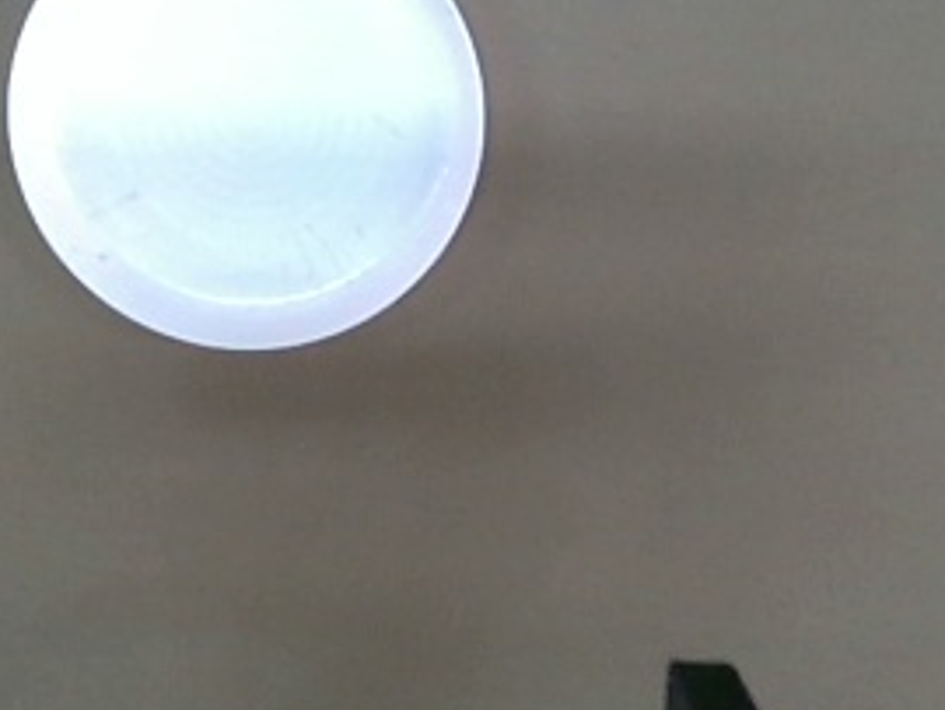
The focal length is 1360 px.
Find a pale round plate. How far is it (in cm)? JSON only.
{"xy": [246, 89], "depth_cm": 53.5}
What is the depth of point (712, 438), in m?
0.57
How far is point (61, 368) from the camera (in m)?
0.57
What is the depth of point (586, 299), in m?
0.56
